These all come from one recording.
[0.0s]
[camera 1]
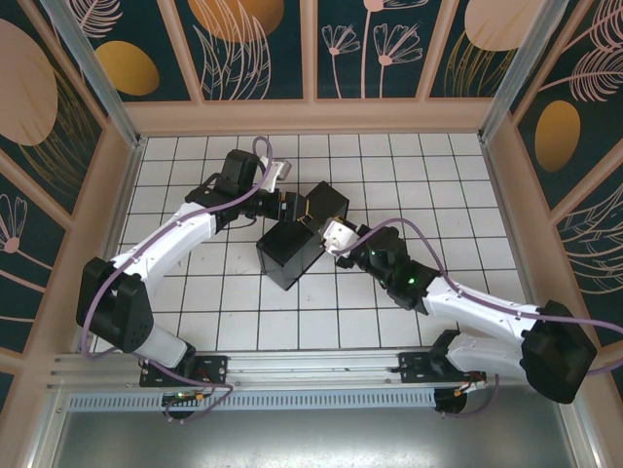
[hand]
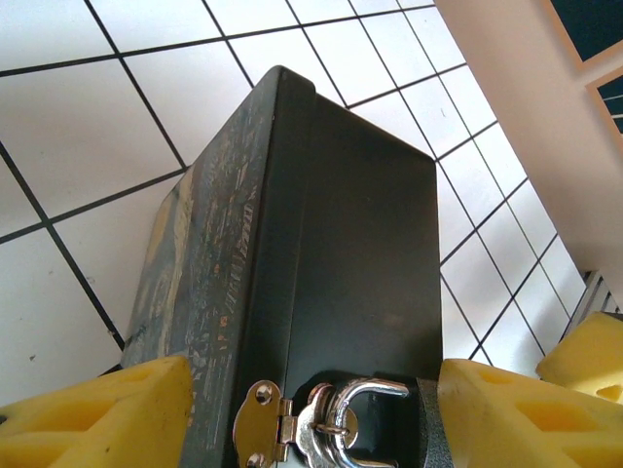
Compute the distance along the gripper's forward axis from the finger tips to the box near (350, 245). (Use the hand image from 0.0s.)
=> 4.9 cm
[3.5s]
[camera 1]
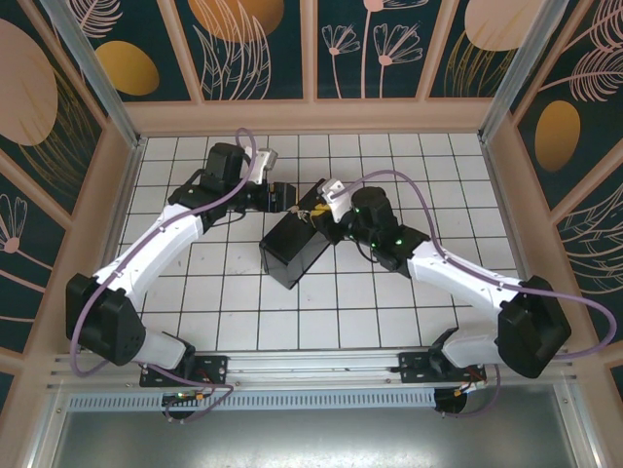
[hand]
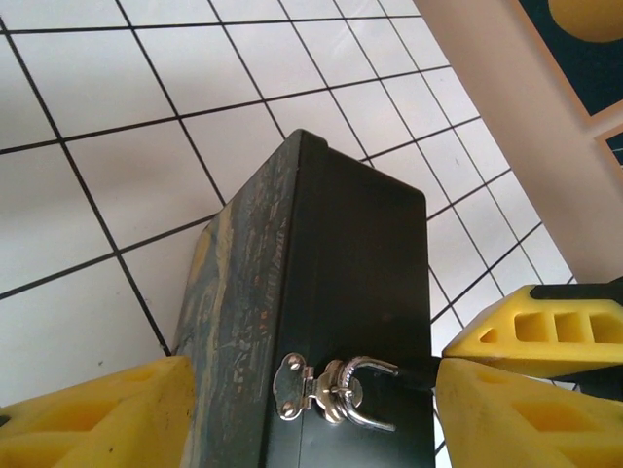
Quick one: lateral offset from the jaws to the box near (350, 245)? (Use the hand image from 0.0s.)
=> 1.3 cm right
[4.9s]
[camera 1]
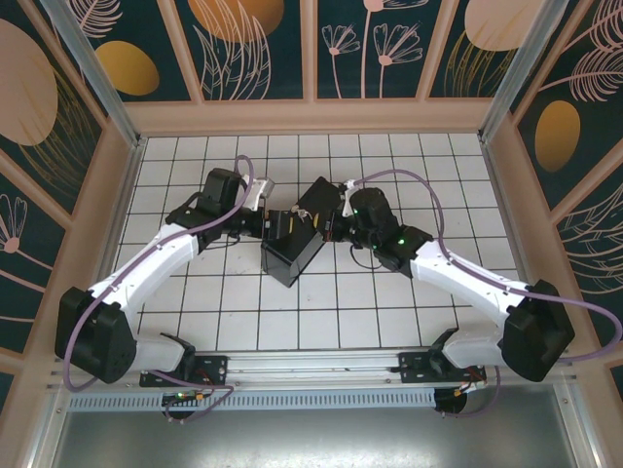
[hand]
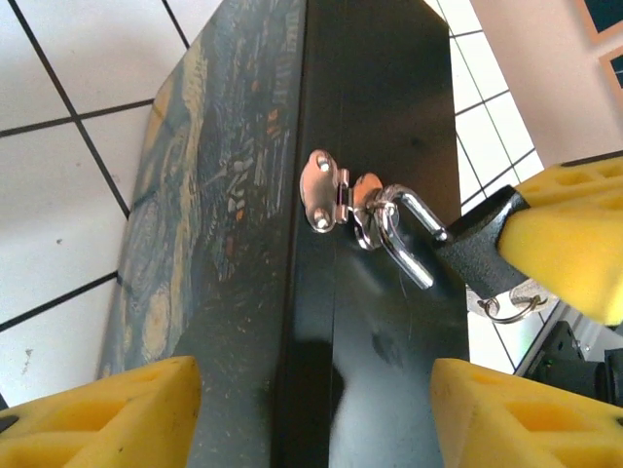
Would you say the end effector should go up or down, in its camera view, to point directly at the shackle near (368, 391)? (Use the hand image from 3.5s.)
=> down
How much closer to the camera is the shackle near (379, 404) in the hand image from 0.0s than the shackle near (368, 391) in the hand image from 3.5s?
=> 3.7 cm
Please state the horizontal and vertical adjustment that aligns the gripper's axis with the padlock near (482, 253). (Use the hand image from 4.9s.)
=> 5.6 cm right and 1.0 cm up
